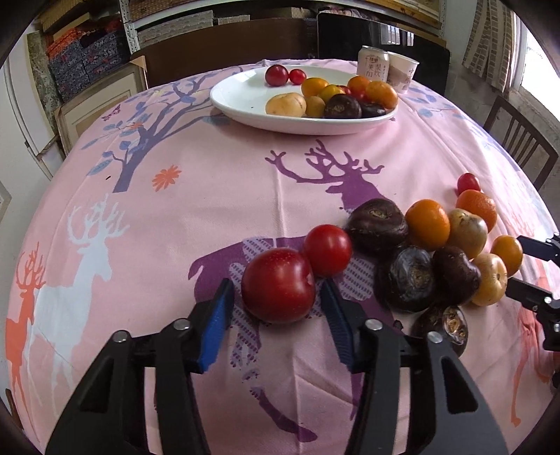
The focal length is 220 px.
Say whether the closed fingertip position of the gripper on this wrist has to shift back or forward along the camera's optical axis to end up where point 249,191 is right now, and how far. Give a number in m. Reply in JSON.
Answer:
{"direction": "forward", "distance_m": 0.039}

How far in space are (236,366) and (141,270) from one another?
0.10 m

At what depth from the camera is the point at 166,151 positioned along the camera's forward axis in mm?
214

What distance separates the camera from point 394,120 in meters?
0.25

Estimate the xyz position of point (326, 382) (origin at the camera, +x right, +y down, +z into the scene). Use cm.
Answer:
(2.7, 8.3, 9.4)

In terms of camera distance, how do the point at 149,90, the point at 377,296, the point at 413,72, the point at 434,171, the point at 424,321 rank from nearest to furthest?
1. the point at 424,321
2. the point at 377,296
3. the point at 434,171
4. the point at 413,72
5. the point at 149,90

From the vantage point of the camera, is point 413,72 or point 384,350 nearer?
point 384,350

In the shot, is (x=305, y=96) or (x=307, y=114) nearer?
(x=307, y=114)

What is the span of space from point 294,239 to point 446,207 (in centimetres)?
15.3

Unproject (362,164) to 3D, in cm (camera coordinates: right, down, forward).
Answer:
(8.2, -6.3, 18.8)

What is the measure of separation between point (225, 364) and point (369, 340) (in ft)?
0.26

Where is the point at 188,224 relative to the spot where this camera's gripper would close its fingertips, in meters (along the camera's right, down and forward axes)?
(-0.067, -0.040, 0.023)

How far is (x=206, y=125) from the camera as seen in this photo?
9.34 inches

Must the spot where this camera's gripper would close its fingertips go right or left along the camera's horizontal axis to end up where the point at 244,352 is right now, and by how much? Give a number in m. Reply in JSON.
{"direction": "left", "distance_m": 0.018}

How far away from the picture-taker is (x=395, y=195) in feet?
0.54

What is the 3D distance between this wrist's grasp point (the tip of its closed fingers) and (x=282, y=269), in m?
0.04

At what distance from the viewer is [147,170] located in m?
0.20

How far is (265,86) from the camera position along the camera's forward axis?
0.984 ft

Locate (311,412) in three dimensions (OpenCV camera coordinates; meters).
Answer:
(0.018, 0.098, 0.084)

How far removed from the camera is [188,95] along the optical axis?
0.32 m

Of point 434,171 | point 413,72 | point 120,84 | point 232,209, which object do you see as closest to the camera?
point 232,209

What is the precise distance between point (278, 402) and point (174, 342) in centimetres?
6.8

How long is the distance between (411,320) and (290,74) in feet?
1.23

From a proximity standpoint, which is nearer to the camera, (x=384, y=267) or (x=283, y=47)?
(x=384, y=267)

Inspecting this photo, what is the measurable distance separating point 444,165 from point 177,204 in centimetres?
29.2

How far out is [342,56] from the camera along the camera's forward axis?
30.89 inches

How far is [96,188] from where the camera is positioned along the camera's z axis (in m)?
0.19
